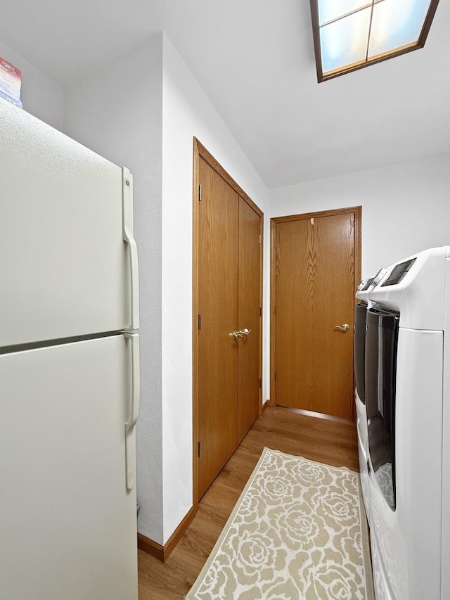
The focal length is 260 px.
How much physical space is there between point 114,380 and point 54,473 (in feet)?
0.95

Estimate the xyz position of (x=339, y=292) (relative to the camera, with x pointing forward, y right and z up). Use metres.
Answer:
(2.78, 1.21, 0.07)

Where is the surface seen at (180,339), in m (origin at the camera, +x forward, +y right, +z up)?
(1.43, -0.24, -0.21)

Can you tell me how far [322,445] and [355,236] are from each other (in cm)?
203

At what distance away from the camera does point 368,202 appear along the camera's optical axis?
8.73 ft

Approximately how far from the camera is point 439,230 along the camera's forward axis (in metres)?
2.43

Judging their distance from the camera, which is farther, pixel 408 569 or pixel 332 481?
pixel 332 481

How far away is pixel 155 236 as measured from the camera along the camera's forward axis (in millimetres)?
1298

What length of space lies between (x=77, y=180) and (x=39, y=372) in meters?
0.56

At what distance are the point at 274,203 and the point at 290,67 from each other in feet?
5.44

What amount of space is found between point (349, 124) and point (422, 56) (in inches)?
23.1

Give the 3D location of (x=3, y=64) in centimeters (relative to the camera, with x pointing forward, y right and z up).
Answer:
(83, -69, 74)

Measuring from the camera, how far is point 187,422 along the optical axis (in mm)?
1501

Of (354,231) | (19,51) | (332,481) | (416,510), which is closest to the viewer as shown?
(416,510)

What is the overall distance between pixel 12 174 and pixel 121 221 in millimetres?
354

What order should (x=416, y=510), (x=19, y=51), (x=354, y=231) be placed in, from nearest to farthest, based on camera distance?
(x=416, y=510)
(x=19, y=51)
(x=354, y=231)

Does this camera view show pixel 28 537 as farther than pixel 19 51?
No

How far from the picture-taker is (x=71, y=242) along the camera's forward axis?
777 millimetres

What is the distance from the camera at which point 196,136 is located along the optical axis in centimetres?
157

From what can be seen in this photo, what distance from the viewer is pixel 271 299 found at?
10.2 feet

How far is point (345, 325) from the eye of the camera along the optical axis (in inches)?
108

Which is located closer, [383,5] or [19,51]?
[383,5]

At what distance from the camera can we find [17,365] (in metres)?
0.65
